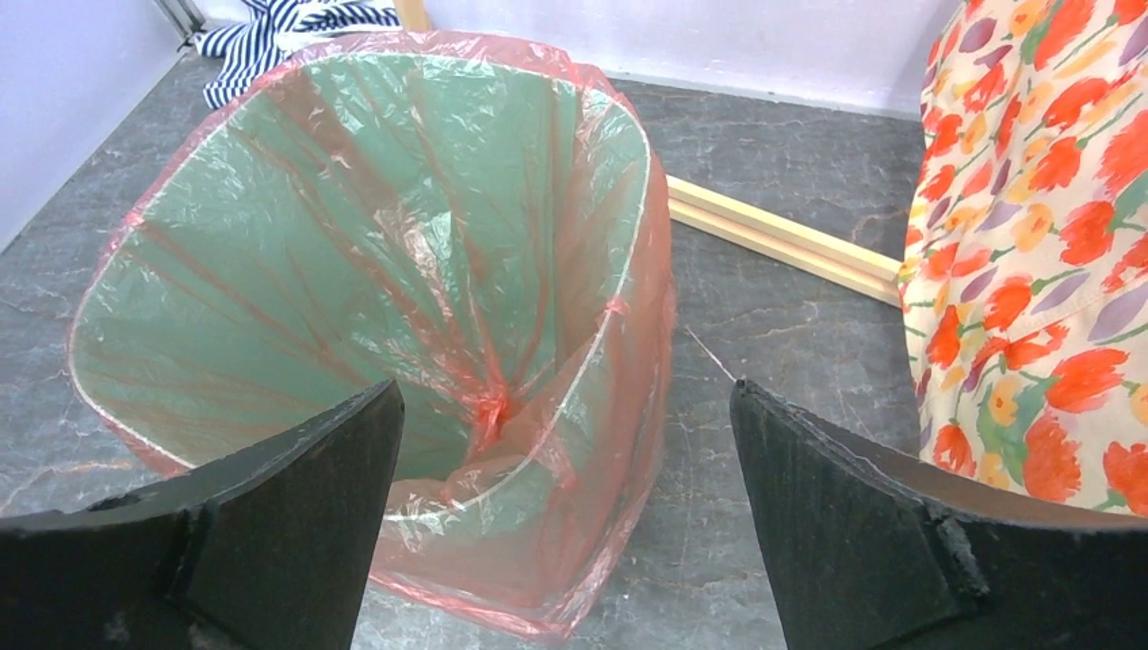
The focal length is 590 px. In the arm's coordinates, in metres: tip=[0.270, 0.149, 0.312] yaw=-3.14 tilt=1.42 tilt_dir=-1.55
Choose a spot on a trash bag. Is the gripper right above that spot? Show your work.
Trash bag: at (400, 222)
Going straight down, the gripper lands at: (581, 454)
Gap right in the picture ≈ -0.119 m
Gap up in the picture ≈ 0.178 m
Picture right, in the arm's axes = (cos(yaw), sin(yaw)) = (cos(-3.14), sin(-3.14)) = (-1.000, -0.002)
Picture up, in the arm's axes = (-sin(yaw), cos(yaw)) = (0.002, -1.000)
Move = gap right * picture right + gap up * picture up = -0.119 * (-1.000, -0.002) + 0.178 * (0.002, -1.000) = (0.119, -0.178) m
Goal = tip + move = (0.270, 0.149) + (0.119, -0.178) = (0.389, -0.029) m
Distance to move = sqrt(0.119^2 + (-0.178)^2) = 0.214 m
Lined up (within 0.02 m)? 0.214 >= 0.02, so no
